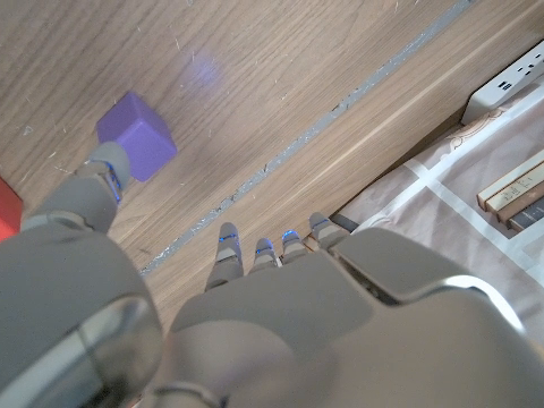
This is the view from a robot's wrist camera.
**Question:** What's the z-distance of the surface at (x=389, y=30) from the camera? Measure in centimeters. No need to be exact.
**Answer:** Estimated at 28 centimeters.

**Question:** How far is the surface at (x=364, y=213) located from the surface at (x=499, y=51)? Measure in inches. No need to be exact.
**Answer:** Approximately 12 inches.

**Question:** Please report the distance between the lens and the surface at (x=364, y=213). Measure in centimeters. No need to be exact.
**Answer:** Estimated at 51 centimeters.

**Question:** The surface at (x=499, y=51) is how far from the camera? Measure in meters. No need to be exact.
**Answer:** The surface at (x=499, y=51) sits about 0.43 meters away.

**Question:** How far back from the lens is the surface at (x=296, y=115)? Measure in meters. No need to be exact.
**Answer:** The depth is 0.30 meters.

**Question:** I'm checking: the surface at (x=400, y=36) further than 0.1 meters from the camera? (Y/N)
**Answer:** Y

